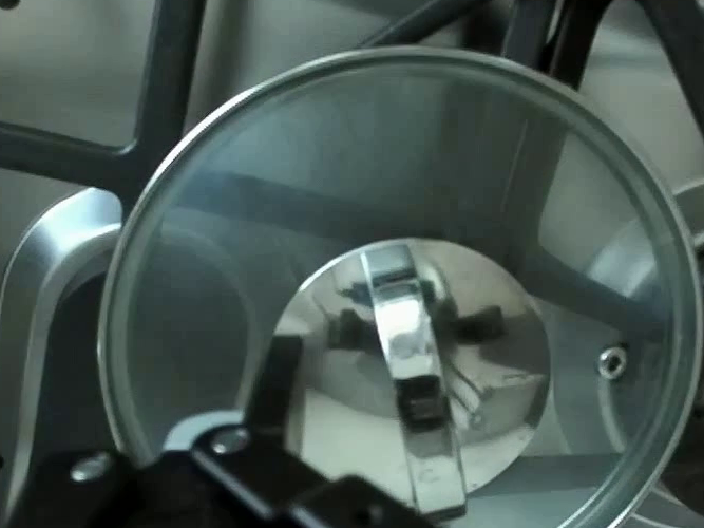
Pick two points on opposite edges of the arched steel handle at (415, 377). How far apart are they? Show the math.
Actual span ≈ 6.7 cm
Edge pixels: (387, 245), (445, 516)
Apparent span = √((445 - 387)² + (516 - 245)²) = 277 px
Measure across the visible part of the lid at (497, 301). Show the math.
Actual span ≈ 16.8 cm
Edge pixels: (131, 215), (699, 349)
Apparent span = √((699 - 131)² + (349 - 215)²) = 584 px
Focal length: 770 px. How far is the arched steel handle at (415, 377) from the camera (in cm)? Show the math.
Distance from the camera = focal length · actual span / apparent span = 770 · 6.7 / 277 = 18.6 cm
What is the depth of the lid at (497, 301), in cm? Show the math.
Distance from the camera = focal length · actual span / apparent span = 770 · 16.8 / 584 = 22.2 cm
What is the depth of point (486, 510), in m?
0.25
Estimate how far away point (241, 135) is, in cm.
21.3
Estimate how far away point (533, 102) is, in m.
0.22
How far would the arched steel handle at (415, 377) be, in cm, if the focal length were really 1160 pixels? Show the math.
Distance from the camera = focal length · actual span / apparent span = 1160 · 6.7 / 277 = 28.1 cm
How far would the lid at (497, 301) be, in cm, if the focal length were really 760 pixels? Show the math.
Distance from the camera = focal length · actual span / apparent span = 760 · 16.8 / 584 = 21.9 cm
